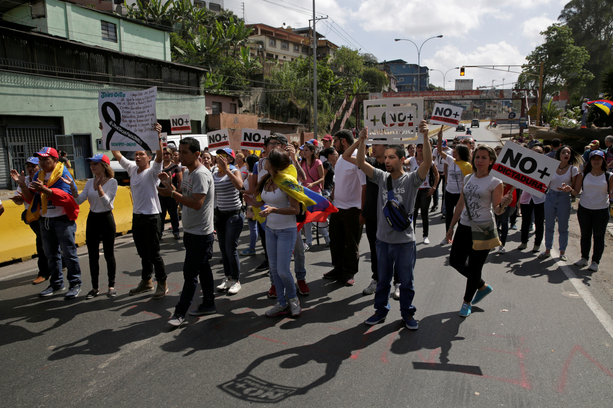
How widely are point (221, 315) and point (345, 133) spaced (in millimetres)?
2976

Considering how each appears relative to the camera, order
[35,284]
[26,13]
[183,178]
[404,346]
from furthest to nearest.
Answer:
[26,13] → [35,284] → [183,178] → [404,346]

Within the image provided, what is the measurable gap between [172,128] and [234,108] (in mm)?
25791

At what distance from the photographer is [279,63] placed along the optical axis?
61.5m

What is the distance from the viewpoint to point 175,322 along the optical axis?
4359 millimetres

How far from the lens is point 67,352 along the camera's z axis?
3881mm

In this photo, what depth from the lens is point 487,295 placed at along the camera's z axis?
5270 millimetres

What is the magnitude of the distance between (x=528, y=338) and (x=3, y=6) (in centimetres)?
3383

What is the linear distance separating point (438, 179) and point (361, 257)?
2881 mm

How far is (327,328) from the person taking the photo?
14.3ft

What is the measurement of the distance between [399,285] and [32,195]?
5136mm

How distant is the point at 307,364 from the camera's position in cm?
363

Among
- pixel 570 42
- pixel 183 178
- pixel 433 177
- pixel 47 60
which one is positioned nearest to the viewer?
pixel 183 178

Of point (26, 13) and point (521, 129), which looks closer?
point (26, 13)

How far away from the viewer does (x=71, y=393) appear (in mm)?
3229

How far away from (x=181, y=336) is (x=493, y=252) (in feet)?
18.8

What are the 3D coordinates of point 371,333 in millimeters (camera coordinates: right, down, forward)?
(690, 1375, 4227)

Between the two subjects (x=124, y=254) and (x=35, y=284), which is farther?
(x=124, y=254)

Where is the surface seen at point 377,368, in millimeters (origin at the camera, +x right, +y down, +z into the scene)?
(636, 1471, 3549)

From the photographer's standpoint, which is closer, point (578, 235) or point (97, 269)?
point (97, 269)

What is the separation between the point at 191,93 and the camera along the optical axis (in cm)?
3003

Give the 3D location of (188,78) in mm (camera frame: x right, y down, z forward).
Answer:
(-8836, -9378, 29719)

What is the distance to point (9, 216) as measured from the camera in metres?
7.41
